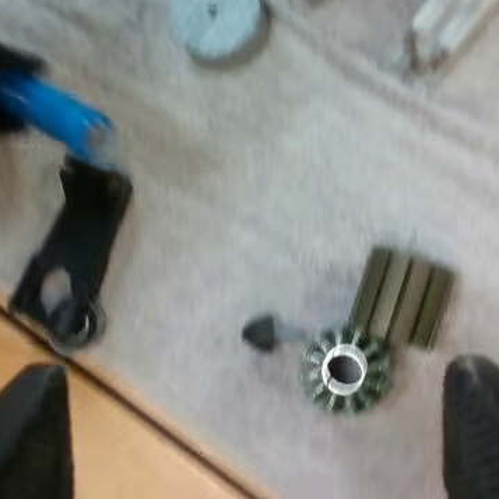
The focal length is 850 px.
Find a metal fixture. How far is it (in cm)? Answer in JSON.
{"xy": [347, 365], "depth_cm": 38.5}
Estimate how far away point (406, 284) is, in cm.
39.0
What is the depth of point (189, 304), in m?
0.444
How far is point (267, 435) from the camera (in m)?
0.422
